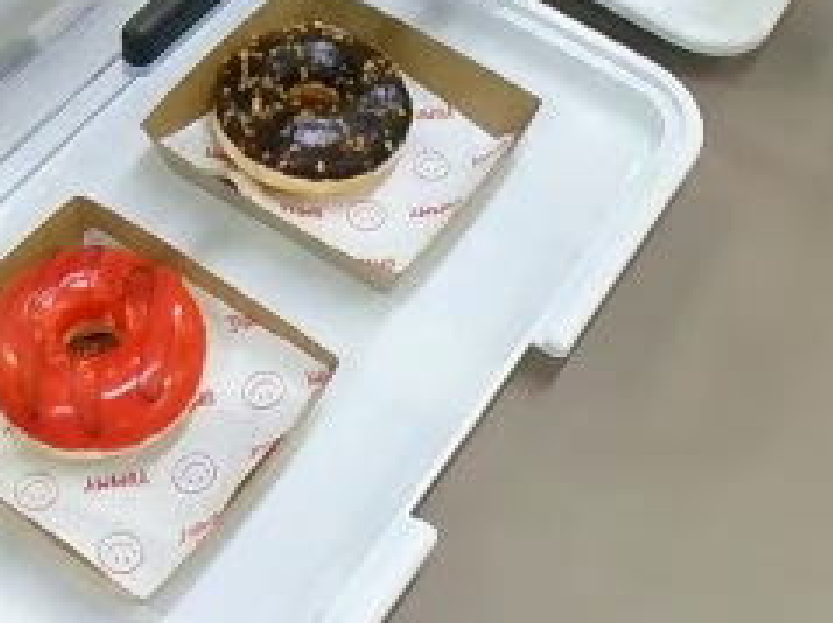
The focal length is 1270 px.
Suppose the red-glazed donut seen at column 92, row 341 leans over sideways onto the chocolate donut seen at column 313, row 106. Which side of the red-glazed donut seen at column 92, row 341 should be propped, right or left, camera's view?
right

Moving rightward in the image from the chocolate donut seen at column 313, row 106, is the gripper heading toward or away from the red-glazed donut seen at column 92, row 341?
away from

